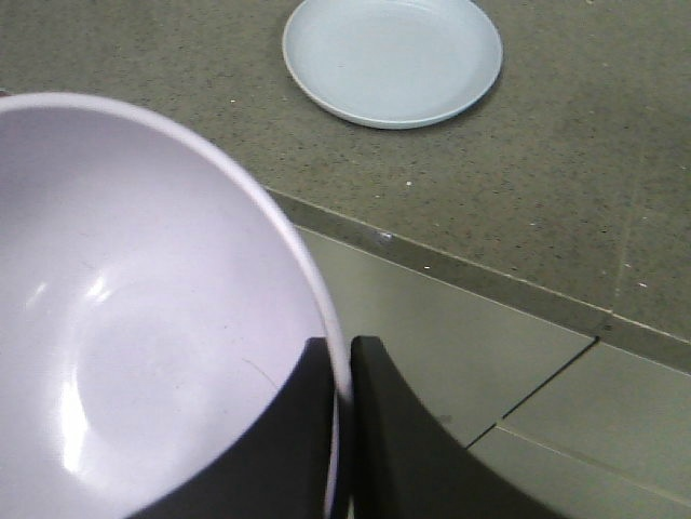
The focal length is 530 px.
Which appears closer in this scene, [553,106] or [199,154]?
[199,154]

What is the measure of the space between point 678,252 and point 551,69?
0.236m

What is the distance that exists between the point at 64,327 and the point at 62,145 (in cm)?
6.3

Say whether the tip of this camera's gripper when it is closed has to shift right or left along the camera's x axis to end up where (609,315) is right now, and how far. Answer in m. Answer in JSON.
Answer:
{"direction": "right", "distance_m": 0.212}

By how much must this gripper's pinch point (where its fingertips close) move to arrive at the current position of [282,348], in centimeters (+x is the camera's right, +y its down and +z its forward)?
(-1.8, 0.1, 3.4)

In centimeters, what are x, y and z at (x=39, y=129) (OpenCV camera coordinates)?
(-7.6, -2.8, 13.4)

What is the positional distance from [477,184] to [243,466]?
453 millimetres

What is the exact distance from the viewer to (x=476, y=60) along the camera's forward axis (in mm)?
564

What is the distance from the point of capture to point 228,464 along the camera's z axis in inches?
2.75

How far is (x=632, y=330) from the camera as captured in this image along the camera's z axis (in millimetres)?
434

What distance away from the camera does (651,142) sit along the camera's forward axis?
0.527m

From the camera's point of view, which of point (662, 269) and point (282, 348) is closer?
point (282, 348)

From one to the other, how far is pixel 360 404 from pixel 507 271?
0.379m

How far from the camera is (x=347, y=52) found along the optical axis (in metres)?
0.570

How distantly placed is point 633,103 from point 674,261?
188mm

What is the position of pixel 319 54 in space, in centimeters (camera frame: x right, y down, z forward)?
(-2.7, -19.7, 56.1)

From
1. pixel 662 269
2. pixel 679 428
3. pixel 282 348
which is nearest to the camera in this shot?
pixel 282 348

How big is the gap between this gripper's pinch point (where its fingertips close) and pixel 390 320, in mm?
491

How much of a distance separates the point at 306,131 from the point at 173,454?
396 millimetres

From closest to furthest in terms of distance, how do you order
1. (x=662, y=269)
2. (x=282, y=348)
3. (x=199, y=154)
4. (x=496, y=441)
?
(x=199, y=154)
(x=282, y=348)
(x=662, y=269)
(x=496, y=441)

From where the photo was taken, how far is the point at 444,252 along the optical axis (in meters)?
0.456

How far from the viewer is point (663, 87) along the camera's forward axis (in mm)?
571

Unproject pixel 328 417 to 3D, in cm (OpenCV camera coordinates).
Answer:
(-0.3, 2.8, 8.7)

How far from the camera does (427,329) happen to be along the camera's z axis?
0.586 meters

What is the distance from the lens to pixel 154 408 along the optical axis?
0.550 ft

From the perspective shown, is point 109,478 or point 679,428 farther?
point 679,428

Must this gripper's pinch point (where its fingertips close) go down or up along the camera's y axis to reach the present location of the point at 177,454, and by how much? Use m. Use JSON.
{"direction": "down", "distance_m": 0.034}
